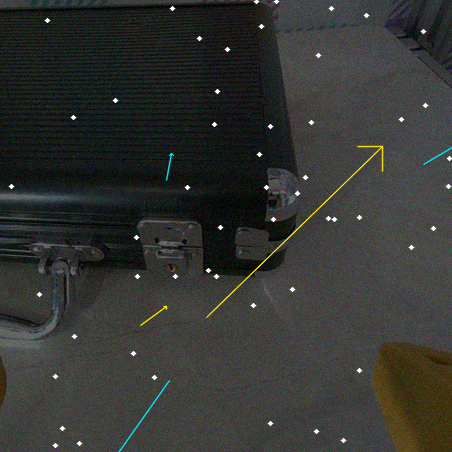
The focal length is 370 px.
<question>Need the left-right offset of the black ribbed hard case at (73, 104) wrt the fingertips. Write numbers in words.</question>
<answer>two inches left</answer>
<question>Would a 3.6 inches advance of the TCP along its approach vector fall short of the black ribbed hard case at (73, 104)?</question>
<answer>yes</answer>
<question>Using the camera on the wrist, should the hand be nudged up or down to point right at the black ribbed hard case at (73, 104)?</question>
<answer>up</answer>
